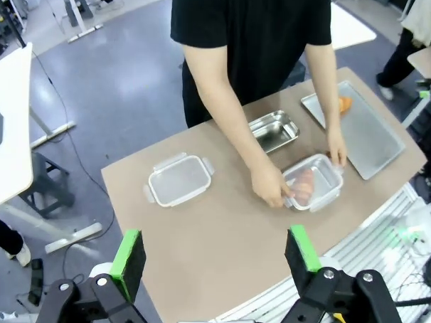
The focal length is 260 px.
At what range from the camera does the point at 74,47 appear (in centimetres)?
260.1

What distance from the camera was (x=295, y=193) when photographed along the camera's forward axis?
77.4 cm

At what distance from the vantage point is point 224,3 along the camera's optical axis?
1.815 ft

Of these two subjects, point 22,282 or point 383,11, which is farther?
point 383,11

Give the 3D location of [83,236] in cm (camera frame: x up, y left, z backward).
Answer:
(-50.3, 89.1, -152.7)

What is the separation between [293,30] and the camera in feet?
2.223

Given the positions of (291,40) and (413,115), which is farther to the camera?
(413,115)

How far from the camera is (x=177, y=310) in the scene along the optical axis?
641 mm

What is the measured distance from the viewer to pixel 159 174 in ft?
2.737

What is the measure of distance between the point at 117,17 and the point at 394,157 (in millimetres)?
3424

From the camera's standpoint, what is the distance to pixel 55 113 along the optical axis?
2.105m

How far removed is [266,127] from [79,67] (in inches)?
94.40

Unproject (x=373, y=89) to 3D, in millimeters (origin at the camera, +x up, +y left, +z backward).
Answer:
(738, -1606, -2222)

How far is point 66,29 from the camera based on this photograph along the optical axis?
9.402 ft

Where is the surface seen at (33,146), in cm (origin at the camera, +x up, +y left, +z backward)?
(13.9, 163.5, -191.9)

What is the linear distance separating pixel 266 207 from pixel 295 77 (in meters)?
1.267

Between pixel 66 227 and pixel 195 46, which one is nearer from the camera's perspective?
pixel 195 46

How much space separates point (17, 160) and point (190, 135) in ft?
2.506

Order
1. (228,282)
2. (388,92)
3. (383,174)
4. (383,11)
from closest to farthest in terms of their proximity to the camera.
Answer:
(228,282), (383,174), (388,92), (383,11)

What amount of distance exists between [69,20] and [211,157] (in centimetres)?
366.4

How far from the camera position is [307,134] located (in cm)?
91.4

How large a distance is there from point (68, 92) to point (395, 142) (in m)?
2.660

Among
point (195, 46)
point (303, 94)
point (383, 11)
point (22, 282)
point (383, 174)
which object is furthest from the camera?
point (383, 11)
